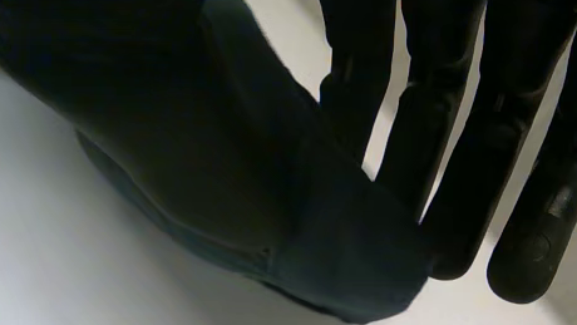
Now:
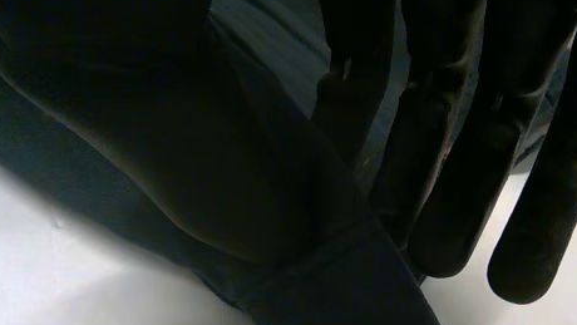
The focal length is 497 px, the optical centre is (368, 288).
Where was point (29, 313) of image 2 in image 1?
out of view
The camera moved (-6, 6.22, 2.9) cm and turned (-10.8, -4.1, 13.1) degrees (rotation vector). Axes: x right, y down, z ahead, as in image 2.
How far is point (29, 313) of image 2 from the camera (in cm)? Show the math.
In image 1: out of view, so can't triangulate
Estimated depth: about 11.5 cm
